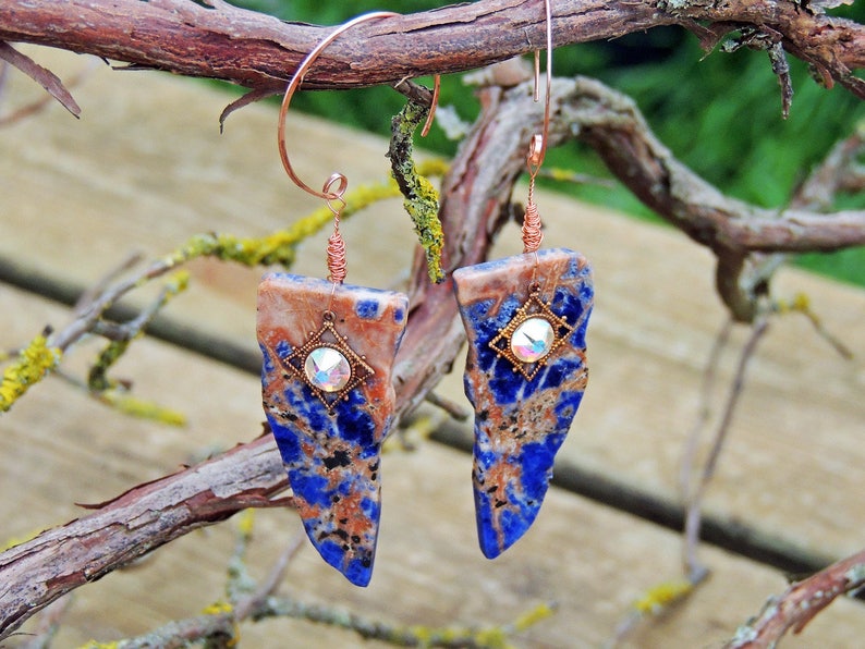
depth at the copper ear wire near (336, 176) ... 22 cm
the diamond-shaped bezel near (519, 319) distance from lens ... 22 cm
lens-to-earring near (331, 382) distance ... 21 cm
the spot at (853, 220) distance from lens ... 27 cm
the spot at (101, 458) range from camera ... 32 cm
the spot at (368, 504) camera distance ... 22 cm
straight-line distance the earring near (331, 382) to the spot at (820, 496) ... 15 cm
